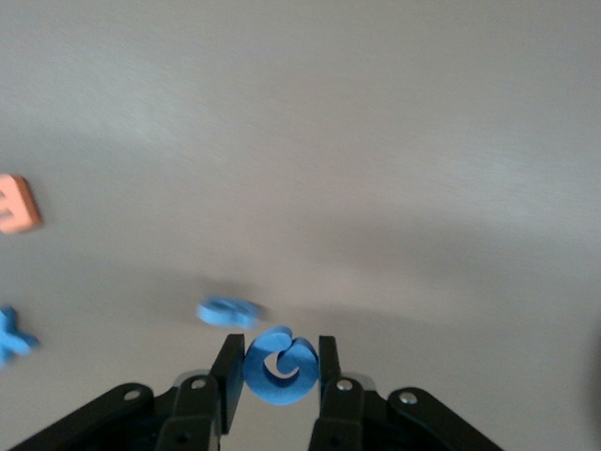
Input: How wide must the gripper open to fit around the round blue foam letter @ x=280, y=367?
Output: Roughly 3.2 cm.
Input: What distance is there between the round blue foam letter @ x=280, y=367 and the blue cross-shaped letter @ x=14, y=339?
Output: Roughly 18.2 cm.
